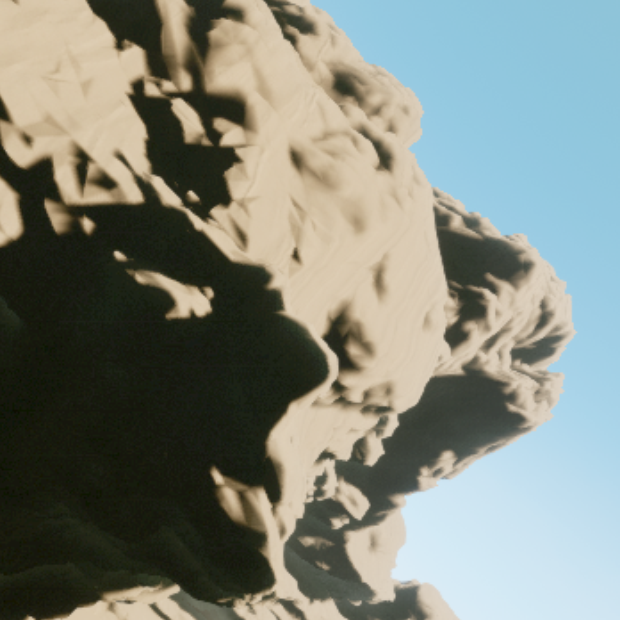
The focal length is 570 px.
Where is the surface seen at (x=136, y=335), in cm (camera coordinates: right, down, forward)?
(-397, 65, 1297)

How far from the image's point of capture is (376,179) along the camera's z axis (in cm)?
2705

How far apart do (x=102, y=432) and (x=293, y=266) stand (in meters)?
8.89

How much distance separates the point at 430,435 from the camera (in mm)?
55989

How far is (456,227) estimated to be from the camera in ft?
160

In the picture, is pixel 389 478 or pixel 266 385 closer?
pixel 266 385

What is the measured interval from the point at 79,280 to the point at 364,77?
93.3 feet

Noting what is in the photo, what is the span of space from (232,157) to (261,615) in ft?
134

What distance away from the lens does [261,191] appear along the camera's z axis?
19.6 metres

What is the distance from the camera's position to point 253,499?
1269 cm

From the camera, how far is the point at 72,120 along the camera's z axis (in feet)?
52.4

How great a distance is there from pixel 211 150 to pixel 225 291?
22.8 feet

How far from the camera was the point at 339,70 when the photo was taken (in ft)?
123

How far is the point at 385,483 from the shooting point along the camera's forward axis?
192 feet

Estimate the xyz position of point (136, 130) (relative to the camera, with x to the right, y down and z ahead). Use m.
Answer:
(-5.48, -5.45, 18.90)

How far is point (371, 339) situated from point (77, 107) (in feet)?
46.8

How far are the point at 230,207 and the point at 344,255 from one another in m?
6.14

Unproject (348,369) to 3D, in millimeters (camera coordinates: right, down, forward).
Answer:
(1684, 2758, 25065)

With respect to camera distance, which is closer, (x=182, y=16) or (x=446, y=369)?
(x=182, y=16)

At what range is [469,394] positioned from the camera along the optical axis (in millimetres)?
53005

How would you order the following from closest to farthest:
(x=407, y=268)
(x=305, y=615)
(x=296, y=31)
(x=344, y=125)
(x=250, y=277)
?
(x=250, y=277)
(x=407, y=268)
(x=344, y=125)
(x=296, y=31)
(x=305, y=615)

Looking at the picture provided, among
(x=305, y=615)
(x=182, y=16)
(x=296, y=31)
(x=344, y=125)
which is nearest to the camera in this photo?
(x=182, y=16)

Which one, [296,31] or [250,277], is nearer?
[250,277]
